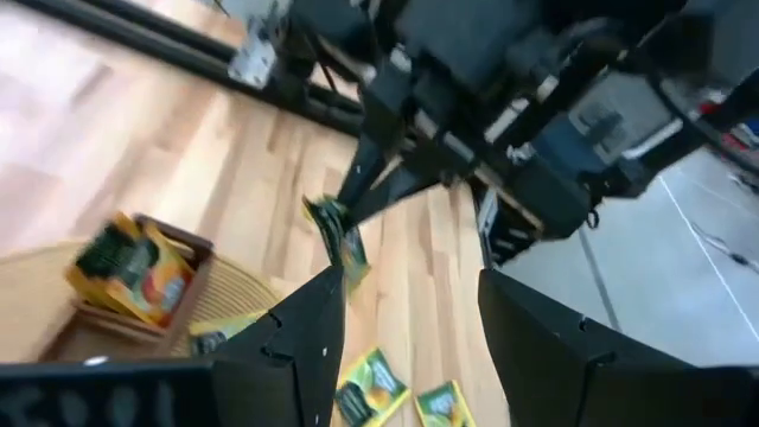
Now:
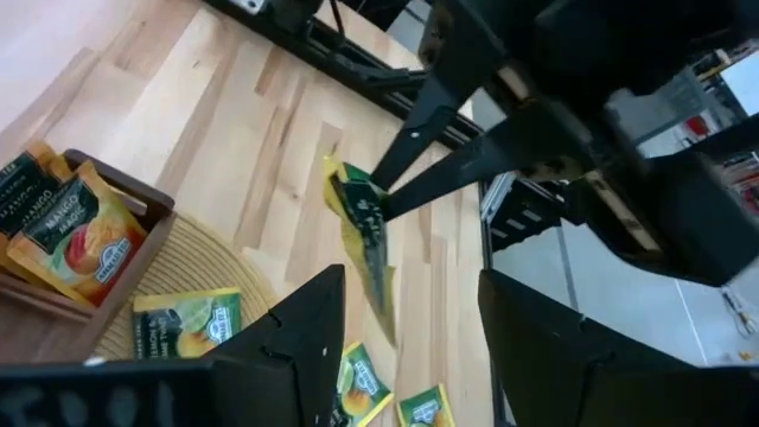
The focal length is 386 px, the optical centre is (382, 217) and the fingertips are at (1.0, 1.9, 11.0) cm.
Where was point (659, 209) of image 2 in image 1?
[519, 194]
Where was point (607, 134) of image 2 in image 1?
[483, 151]
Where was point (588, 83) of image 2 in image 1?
[473, 118]
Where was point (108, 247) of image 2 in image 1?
[169, 284]
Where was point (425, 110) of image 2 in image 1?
[363, 152]
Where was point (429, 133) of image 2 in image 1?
[367, 166]
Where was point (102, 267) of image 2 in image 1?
[166, 299]
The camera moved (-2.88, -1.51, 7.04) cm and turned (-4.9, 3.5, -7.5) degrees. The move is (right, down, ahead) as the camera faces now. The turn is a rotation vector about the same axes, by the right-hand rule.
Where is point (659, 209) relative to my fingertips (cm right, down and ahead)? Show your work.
Match in image 1: (519, 194)
Lens distortion: small
Corrected for the turn = (519, 194) rotated by (4.9, -3.5, 7.5) degrees = (498, 178)
Disparity in x = 498 - 659 = -161 px
Pixels from centre = 498 - 382 = 116 px
Depth = (focal length × move right - pixels from centre × move ahead) / disparity = (386 × (-2.88) - 116 × 7.04) / (-161) = (-1111.68 - 816.64) / (-161) = -1928.32 / (-161) = 12.0 cm
Right of the camera = (x - centre x) × depth / focal length = (659 - 382) × 12.0 / 386 = 8.6 cm
Down from the camera = (y - centre y) × depth / focal length = (209 - 217) × 12.0 / 386 = -0.2 cm
From the fingertips = (right, down, depth) - fingertips = (8.6, -0.2, 12.0) - (1.0, 1.9, 11.0) = (7.6, -2.1, 1.0) cm
Would the fingertips close on that exact spot? no
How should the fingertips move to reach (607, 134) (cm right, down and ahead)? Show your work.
Match in image 1: (483, 151)
Lens distortion: small
Corrected for the turn = (483, 151) rotated by (4.9, -3.5, 7.5) degrees = (470, 130)
Disparity in x = 470 - 607 = -137 px
Pixels from centre = 470 - 382 = 88 px
Depth = (focal length × move right - pixels from centre × move ahead) / disparity = (386 × (-2.88) - 88 × 7.04) / (-137) = (-1111.68 - 619.52) / (-137) = -1731.2 / (-137) = 12.6 cm
Right of the camera = (x - centre x) × depth / focal length = (607 - 382) × 12.6 / 386 = 7.3 cm
Down from the camera = (y - centre y) × depth / focal length = (134 - 217) × 12.6 / 386 = -2.7 cm
From the fingertips = (right, down, depth) - fingertips = (7.3, -2.7, 12.6) - (1.0, 1.9, 11.0) = (6.3, -4.6, 1.6) cm
Would the fingertips close on that exact spot? no
